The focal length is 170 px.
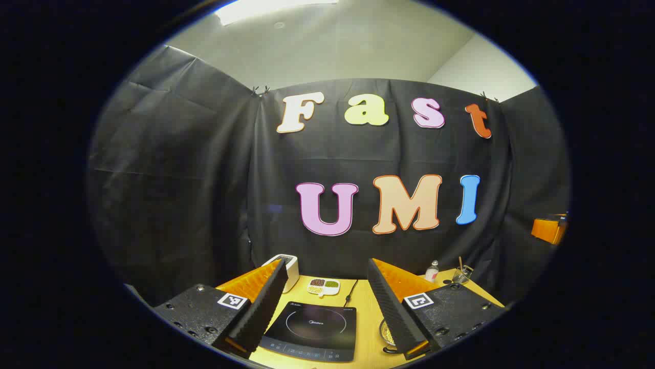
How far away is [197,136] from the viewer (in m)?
0.548

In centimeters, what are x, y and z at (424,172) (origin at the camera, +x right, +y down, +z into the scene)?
(43.6, -7.5, 64.0)

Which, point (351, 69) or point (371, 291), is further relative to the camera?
point (351, 69)

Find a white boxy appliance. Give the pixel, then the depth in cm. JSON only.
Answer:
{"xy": [292, 274], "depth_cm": 65.2}

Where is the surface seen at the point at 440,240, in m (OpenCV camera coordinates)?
(0.552, 0.298, 0.623)

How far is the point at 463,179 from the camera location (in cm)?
58.2

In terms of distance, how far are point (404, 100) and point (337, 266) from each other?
3.382ft

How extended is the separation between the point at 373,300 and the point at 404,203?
0.510m

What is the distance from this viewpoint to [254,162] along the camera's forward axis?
2.896ft

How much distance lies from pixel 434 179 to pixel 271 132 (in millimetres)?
905

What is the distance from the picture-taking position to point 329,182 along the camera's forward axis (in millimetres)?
754

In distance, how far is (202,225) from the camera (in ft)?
1.886

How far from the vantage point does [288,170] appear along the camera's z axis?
82.2 centimetres

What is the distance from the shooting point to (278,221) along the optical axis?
0.818m

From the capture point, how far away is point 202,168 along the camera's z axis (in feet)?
1.946

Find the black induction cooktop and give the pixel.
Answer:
(312,330)

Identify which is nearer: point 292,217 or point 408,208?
point 408,208

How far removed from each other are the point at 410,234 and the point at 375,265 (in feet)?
2.130

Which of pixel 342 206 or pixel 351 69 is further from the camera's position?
pixel 351 69
